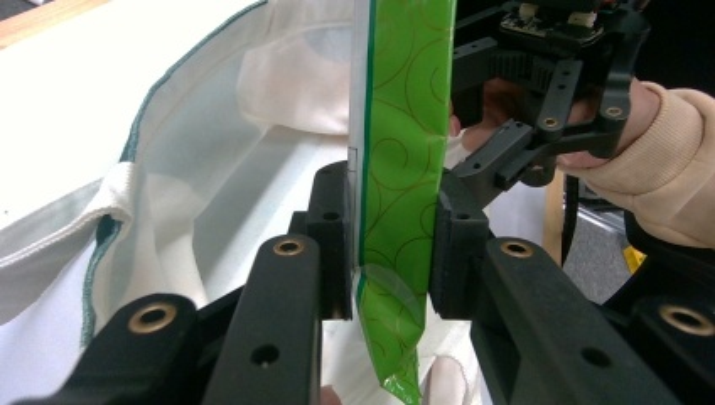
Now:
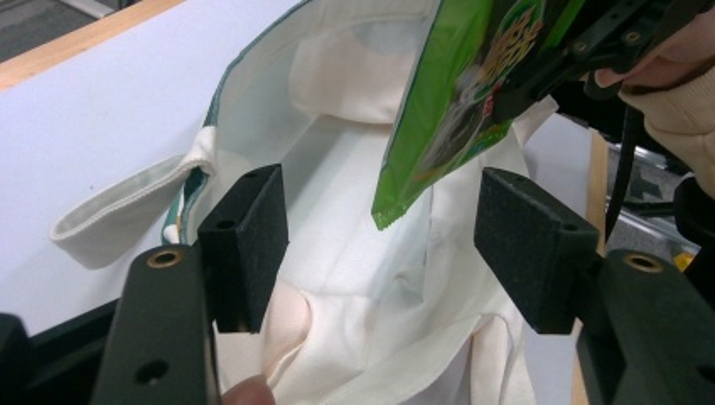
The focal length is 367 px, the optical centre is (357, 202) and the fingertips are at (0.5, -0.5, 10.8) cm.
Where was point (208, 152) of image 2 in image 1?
[120, 196]
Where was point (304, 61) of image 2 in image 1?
[252, 71]
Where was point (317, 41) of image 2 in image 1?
[266, 49]
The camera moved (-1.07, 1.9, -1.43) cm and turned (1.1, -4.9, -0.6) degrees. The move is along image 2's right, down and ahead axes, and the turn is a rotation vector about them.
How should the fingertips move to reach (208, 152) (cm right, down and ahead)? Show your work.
In image 1: (120, 196)
Lens distortion: small
Without the rotation = (120, 196) rotated by (-1.1, 4.9, 0.6) degrees = (162, 201)
Parallax in y = 201 - 152 = 49 px
Pixels from centre = 201 - 202 = -1 px
Depth = (focal length · move down - pixels from centre · move ahead) / parallax = (367 · 1.9 - (-1) · (-1.43)) / 49 = (697.3 - 1.43) / 49 = 695.87 / 49 = 14.2 cm
Right of the camera = (x - centre x) · depth / focal length = (208 - 357) · 14.2 / 367 = -5.8 cm
Down from the camera = (y - centre y) · depth / focal length = (152 - 202) · 14.2 / 367 = -1.9 cm
From the fingertips = (right, down, depth) - fingertips = (-5.8, -1.9, 14.2) - (0.5, -0.5, 10.8) = (-6.3, -1.4, 3.4) cm
Between the fingers? no
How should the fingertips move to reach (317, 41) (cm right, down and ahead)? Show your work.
In image 1: (266, 49)
Lens distortion: small
Without the rotation = (266, 49) rotated by (-1.1, 4.9, 0.6) degrees = (301, 59)
Parallax in y = 59 - 41 = 18 px
Pixels from centre = 59 - 202 = -143 px
Depth = (focal length · move down - pixels from centre · move ahead) / parallax = (367 · 1.9 - (-143) · (-1.43)) / 18 = (697.3 - 204.49) / 18 = 492.81 / 18 = 27.4 cm
Right of the camera = (x - centre x) · depth / focal length = (317 - 357) · 27.4 / 367 = -3.0 cm
Down from the camera = (y - centre y) · depth / focal length = (41 - 202) · 27.4 / 367 = -12.0 cm
From the fingertips = (right, down, depth) - fingertips = (-3.0, -12.0, 27.4) - (0.5, -0.5, 10.8) = (-3.5, -11.5, 16.6) cm
Between the fingers? no
